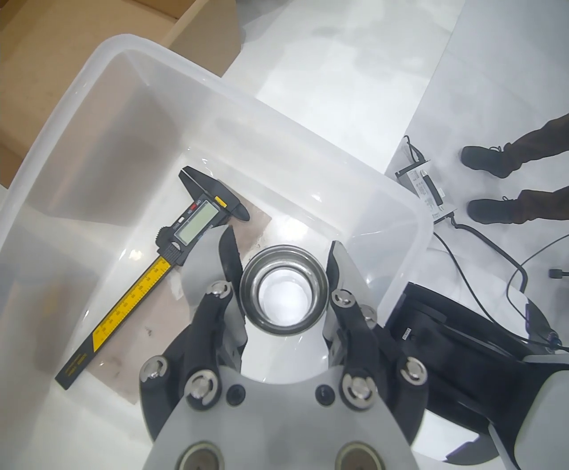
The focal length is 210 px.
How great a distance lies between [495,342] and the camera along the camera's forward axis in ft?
1.809

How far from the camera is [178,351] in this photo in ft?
0.253

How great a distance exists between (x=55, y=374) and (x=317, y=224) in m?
0.285

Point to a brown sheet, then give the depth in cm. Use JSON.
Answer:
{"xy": [256, 220], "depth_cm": 19.8}

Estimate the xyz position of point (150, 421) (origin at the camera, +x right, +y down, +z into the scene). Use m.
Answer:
(-0.039, 0.053, 0.059)

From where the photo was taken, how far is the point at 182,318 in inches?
7.50

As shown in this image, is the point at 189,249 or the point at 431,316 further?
the point at 431,316

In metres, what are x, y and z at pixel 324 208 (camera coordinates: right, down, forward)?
(0.040, -0.032, 0.192)

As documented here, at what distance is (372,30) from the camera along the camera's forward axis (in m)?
0.212

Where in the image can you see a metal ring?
[285,289]

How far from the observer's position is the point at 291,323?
0.338ft

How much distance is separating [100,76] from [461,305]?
81.7cm

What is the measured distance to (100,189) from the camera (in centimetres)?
14.0

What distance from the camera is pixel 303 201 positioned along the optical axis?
199mm

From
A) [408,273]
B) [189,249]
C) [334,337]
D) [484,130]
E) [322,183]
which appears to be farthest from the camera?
[484,130]

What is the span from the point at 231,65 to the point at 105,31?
0.462ft

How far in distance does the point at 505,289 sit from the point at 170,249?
2.945ft

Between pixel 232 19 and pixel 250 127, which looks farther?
pixel 232 19

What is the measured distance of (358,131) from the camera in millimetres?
207

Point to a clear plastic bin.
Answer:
[133,58]
